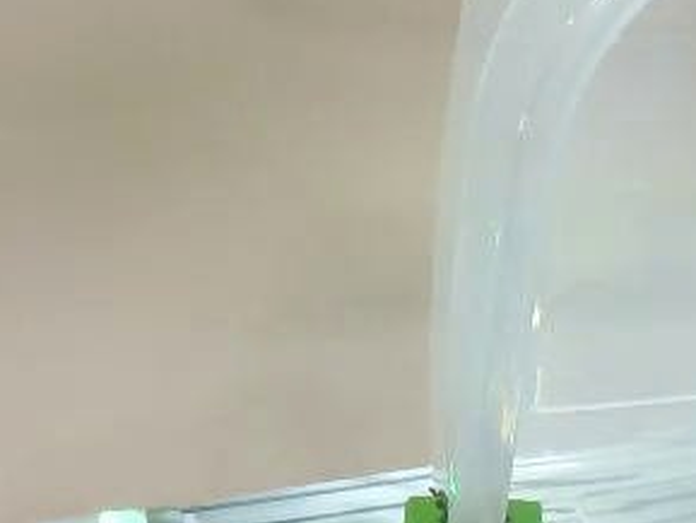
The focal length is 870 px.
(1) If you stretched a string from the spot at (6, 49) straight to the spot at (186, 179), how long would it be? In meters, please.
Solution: ~0.086 m
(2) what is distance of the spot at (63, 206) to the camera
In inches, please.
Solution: ~13.2 in
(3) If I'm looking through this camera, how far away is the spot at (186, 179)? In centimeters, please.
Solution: ~33.5 cm
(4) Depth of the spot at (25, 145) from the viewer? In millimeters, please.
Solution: ~319 mm
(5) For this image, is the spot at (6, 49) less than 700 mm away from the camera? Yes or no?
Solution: yes
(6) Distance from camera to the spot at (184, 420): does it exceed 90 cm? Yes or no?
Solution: no
